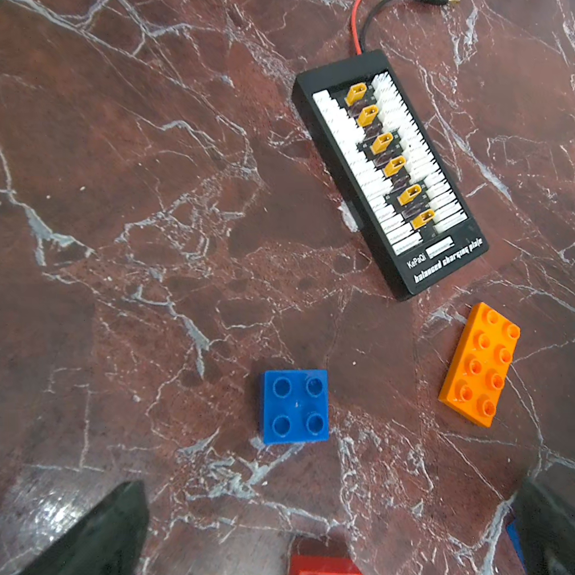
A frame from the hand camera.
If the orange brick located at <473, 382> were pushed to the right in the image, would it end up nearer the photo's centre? No.
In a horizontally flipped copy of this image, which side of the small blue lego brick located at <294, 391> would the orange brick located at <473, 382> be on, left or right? Left.
